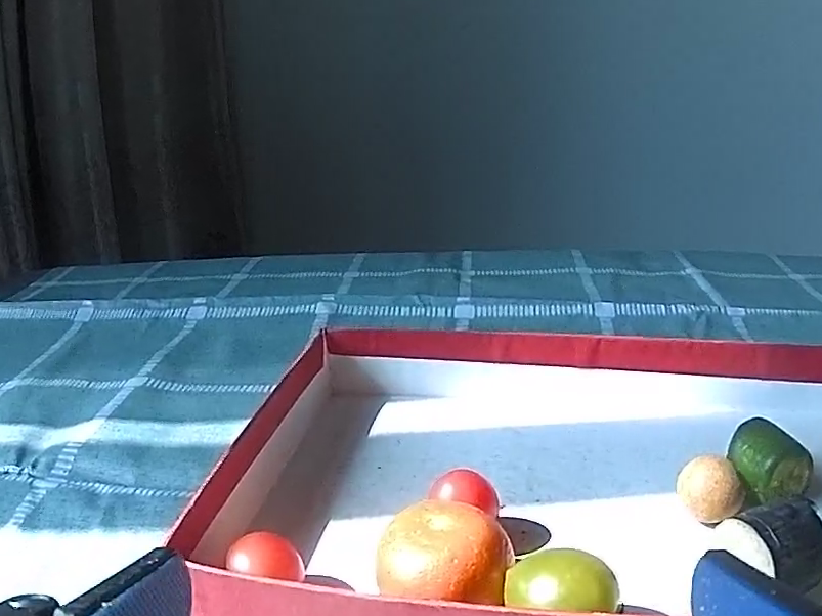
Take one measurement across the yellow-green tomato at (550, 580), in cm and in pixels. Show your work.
True size ≈ 3.3 cm
Edge pixels: (505, 580), (616, 580)
Size in the image = 616 − 505 = 111 px
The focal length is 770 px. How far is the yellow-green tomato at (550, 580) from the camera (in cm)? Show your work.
Depth = focal length × true size / size in the image = 770 × 3.3 / 111 = 22.9 cm
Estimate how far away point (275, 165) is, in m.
1.272
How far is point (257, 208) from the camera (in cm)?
131.2
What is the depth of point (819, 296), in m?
0.532
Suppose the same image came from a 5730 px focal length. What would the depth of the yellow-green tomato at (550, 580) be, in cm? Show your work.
Depth = focal length × true size / size in the image = 5730 × 3.3 / 111 = 170.4 cm
